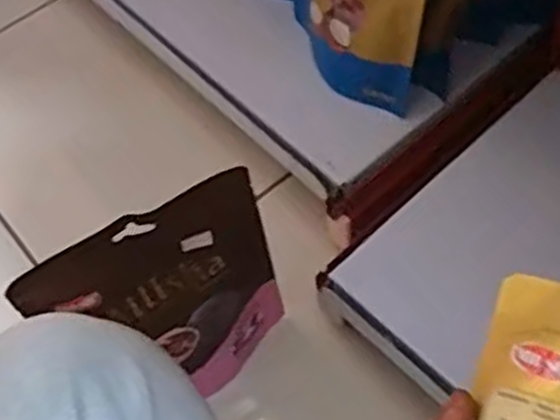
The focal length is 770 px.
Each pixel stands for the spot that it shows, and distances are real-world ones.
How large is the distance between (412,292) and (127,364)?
312 mm

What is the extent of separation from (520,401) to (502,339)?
0.029 m

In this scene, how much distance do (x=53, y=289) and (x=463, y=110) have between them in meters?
0.382

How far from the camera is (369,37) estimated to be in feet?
2.105

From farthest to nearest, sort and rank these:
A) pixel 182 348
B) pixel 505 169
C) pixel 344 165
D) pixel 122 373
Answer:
1. pixel 344 165
2. pixel 505 169
3. pixel 182 348
4. pixel 122 373

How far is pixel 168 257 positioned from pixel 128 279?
3.1 centimetres

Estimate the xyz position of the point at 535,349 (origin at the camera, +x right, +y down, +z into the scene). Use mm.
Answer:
(112, 62, 336)

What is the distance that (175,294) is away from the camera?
572 mm

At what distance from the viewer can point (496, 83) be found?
69.8 cm

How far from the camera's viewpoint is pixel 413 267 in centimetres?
65.8

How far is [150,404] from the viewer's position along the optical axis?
0.413 m

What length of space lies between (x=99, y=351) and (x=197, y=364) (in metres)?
0.229

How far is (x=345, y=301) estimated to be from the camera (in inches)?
24.12

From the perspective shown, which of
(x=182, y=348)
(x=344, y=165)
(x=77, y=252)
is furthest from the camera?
(x=344, y=165)

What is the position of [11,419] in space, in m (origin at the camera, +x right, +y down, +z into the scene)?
(-0.133, 0.104, 0.400)

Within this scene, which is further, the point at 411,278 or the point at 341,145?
the point at 341,145

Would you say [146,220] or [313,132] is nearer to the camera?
[146,220]

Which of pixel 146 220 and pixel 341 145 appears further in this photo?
pixel 341 145

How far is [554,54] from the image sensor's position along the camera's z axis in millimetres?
693

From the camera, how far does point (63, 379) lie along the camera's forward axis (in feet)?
1.329

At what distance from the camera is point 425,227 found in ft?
2.154

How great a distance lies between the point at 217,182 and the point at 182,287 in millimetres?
94

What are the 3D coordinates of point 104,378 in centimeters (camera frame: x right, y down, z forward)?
(-9.0, 8.6, 40.8)
